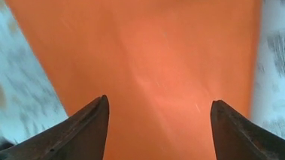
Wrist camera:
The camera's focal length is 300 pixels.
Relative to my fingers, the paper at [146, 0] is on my left.
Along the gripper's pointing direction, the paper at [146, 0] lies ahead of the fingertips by 5 inches.
